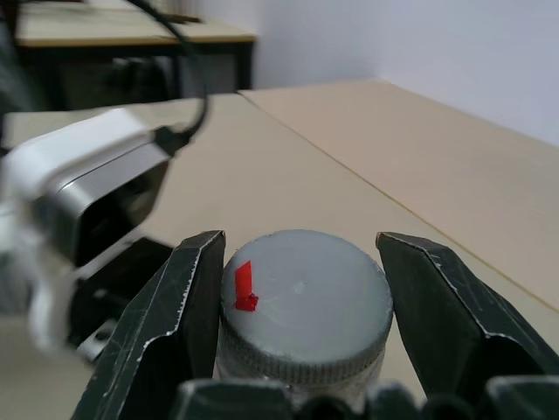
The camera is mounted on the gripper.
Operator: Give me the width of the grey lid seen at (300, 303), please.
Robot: Approx. 1.6 inches
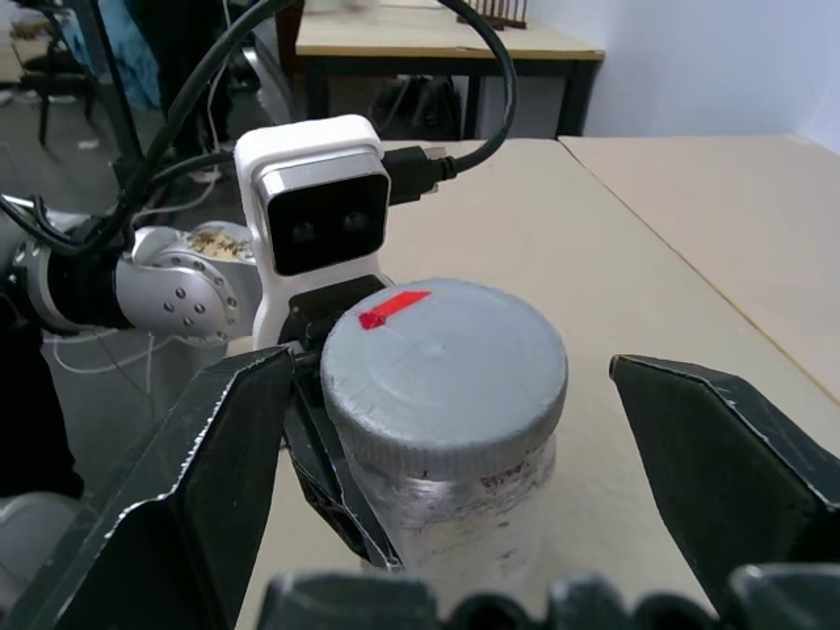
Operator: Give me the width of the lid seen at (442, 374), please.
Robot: Approx. 1.9 inches
